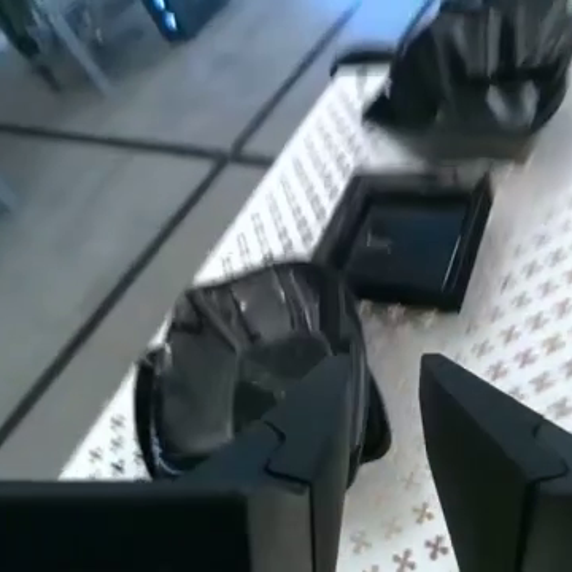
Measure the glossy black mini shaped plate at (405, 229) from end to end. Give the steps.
Real size ≈ 6.3 cm
Edges: (330, 224), (478, 244)
Size in the image = √((478 − 330)² + (244 − 224)²) = 149 px
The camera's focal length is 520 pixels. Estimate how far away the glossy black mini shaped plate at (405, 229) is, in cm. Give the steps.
Distance = focal length × real size / size in the image = 520 × 6.3 / 149 = 22.0 cm
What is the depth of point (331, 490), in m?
0.076
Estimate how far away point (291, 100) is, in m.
2.275
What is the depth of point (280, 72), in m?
2.476
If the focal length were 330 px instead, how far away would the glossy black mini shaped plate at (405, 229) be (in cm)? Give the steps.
Distance = focal length × real size / size in the image = 330 × 6.3 / 149 = 14.0 cm
